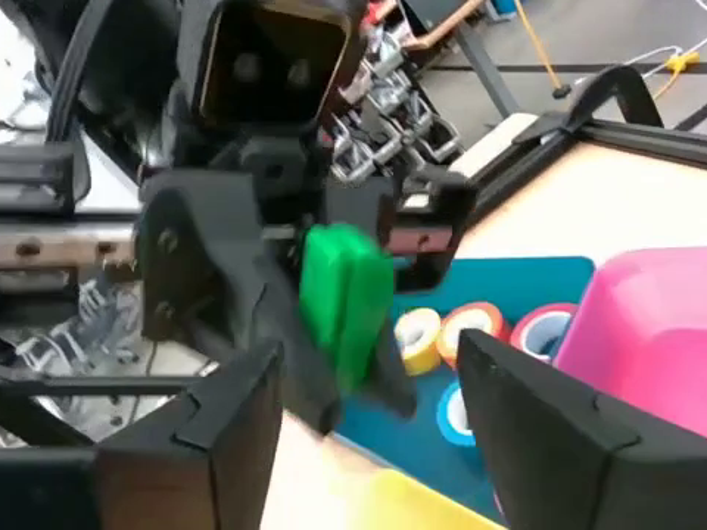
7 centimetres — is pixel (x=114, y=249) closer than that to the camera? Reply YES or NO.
NO
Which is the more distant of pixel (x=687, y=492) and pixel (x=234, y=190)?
Pixel (x=234, y=190)
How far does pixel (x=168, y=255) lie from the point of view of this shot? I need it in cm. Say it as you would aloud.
Fourteen centimetres
